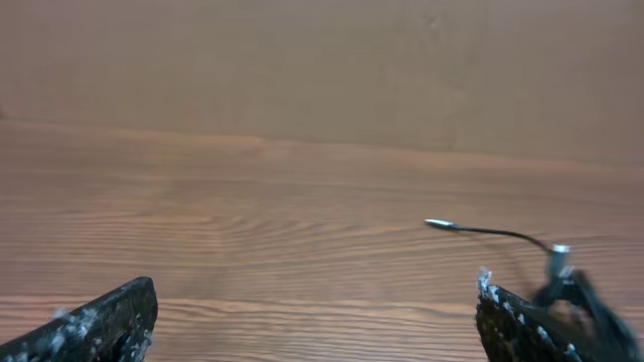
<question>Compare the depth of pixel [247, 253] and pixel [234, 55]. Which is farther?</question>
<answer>pixel [234, 55]</answer>
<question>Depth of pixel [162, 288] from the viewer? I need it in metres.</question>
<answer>0.293</answer>
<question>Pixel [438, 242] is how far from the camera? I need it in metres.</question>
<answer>0.392</answer>
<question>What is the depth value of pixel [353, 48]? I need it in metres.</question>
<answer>0.548</answer>
